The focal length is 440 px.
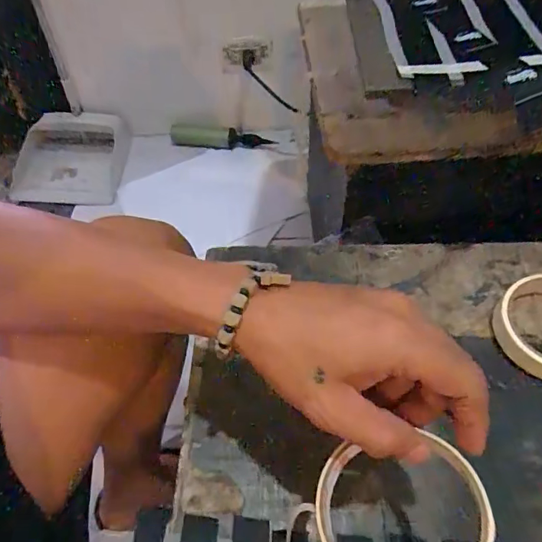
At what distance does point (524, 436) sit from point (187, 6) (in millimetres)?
861

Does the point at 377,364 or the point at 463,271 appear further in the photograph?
the point at 463,271

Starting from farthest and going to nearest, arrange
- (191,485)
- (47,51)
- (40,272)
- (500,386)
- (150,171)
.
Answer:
1. (150,171)
2. (47,51)
3. (500,386)
4. (191,485)
5. (40,272)

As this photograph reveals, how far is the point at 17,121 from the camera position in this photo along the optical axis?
119.4 centimetres

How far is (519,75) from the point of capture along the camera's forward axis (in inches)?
13.01

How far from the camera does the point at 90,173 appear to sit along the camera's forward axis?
121.0 cm

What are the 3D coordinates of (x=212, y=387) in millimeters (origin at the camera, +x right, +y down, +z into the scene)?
(-50, 97, 374)

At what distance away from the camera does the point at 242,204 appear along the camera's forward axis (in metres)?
1.222

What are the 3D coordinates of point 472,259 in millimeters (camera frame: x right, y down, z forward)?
(190, -12, 438)

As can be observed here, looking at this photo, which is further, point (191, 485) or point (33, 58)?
point (33, 58)

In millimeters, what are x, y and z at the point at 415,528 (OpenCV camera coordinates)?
(99, 178, 324)

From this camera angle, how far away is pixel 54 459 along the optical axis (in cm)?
37.9

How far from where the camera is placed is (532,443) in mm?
355

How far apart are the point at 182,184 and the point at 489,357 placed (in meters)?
0.966

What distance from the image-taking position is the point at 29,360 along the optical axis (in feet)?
1.121

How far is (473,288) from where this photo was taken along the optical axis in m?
0.425

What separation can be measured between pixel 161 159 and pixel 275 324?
101.3 centimetres

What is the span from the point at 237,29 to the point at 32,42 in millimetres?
506

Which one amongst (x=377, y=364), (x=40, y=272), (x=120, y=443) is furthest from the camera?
(x=120, y=443)

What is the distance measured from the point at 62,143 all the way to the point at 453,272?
1075mm

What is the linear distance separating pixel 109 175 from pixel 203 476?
1.058 meters

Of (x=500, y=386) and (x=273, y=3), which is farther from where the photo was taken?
(x=273, y=3)

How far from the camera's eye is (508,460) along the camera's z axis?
34.9cm
